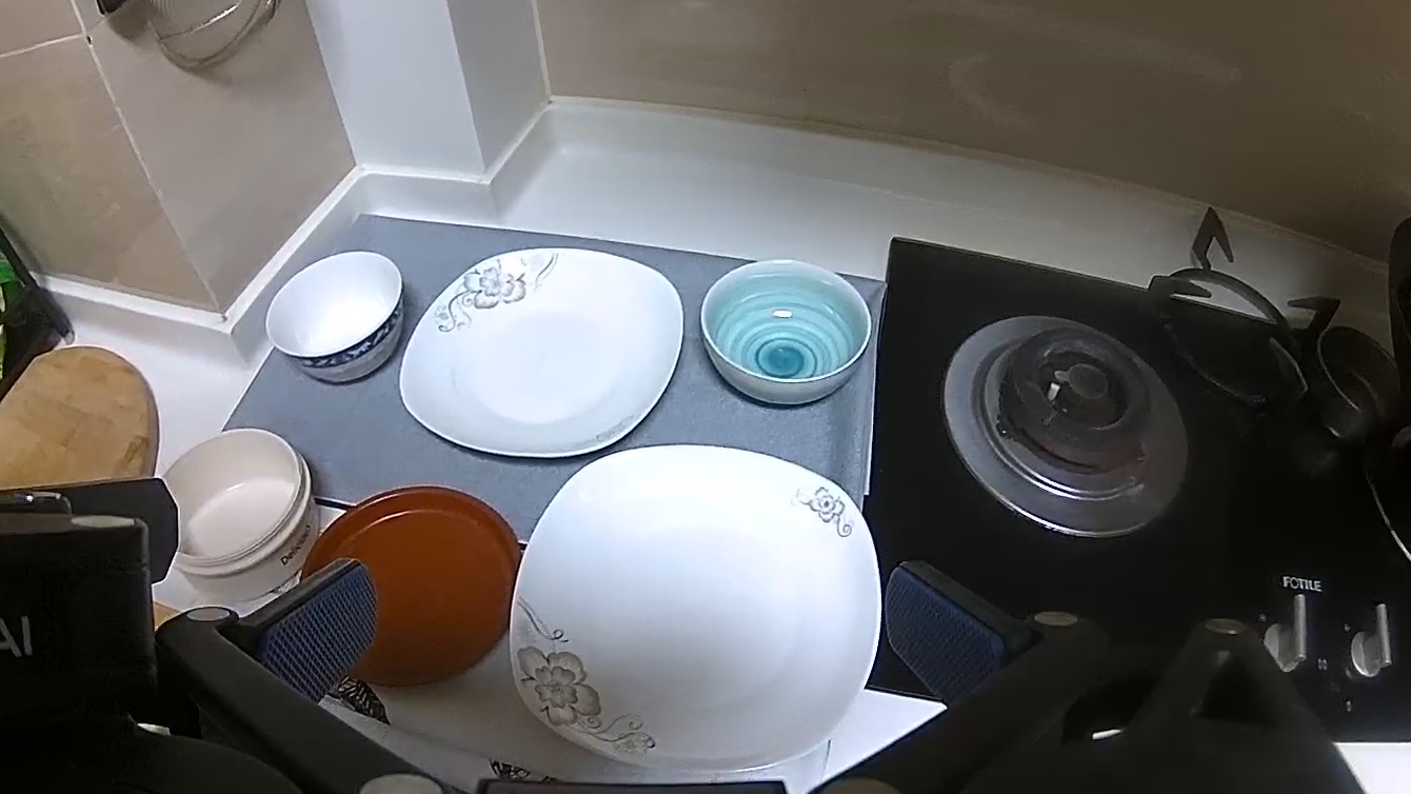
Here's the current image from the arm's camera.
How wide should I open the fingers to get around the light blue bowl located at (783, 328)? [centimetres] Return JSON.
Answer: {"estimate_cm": 12}
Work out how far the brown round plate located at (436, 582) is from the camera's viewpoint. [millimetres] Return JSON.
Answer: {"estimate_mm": 476}
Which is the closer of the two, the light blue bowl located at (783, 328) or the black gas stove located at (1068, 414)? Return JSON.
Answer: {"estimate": "black gas stove"}
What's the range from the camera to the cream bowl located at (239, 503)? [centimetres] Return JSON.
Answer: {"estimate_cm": 53}
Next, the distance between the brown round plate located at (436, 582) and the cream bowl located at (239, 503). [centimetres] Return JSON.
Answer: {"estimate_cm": 18}
